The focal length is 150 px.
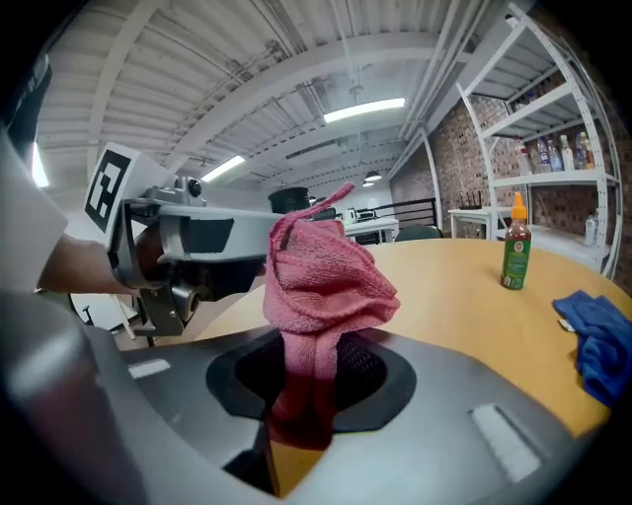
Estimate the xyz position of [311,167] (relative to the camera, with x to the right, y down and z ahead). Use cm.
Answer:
(-10.6, -276.5, 466.8)

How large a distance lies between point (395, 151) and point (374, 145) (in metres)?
0.723

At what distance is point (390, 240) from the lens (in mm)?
2037

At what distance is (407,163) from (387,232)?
3530 millimetres

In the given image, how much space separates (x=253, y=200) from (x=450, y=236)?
5965 millimetres

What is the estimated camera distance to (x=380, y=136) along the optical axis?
312.1cm

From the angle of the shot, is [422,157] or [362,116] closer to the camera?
[362,116]

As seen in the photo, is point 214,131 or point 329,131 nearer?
point 214,131

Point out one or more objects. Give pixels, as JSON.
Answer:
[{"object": "pink cloth", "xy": [321, 285]}]

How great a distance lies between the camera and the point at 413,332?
17.8 cm

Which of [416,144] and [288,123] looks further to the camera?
[416,144]

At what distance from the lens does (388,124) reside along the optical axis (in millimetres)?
2399

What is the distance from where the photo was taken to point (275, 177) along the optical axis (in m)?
5.093

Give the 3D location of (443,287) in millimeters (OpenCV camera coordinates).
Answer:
(270, 81, 250)

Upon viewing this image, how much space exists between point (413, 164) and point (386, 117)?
73.48 inches

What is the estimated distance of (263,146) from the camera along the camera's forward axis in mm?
3078

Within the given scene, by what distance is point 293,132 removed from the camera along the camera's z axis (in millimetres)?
2801

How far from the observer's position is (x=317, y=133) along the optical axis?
9.118 feet
